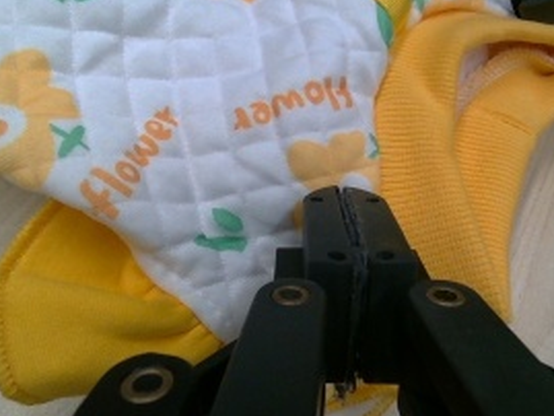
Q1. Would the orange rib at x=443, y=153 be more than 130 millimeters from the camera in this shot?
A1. No

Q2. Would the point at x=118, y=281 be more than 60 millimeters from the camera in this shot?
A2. Yes

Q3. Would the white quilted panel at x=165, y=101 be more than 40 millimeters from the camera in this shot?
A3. Yes

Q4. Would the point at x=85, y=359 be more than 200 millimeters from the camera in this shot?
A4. No

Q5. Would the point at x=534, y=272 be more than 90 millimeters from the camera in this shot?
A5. Yes

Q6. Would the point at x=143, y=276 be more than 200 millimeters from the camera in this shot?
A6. No

